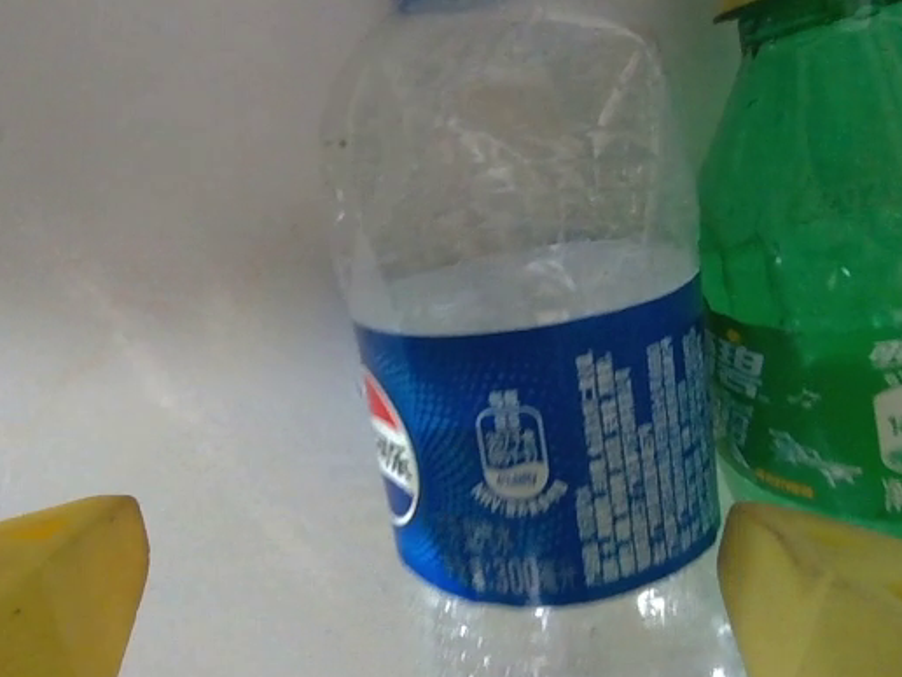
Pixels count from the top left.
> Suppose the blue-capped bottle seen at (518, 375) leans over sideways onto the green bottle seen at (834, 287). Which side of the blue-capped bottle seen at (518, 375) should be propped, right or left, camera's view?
Right
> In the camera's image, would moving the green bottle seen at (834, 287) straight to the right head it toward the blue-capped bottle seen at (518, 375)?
No
